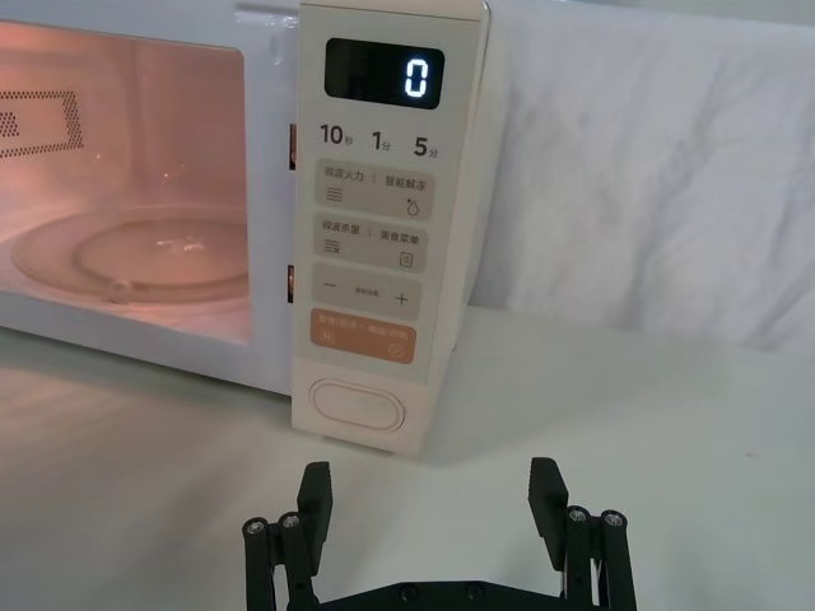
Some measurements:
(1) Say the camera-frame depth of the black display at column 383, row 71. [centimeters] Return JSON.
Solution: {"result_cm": 21.6}
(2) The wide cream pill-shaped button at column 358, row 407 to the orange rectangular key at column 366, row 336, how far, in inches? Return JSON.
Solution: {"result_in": 1.9}
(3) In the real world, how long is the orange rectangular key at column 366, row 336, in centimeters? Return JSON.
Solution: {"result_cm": 5.9}
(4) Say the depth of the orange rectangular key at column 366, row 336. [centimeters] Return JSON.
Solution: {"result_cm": 27.1}
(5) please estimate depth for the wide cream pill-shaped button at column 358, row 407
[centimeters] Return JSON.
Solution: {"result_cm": 29.2}
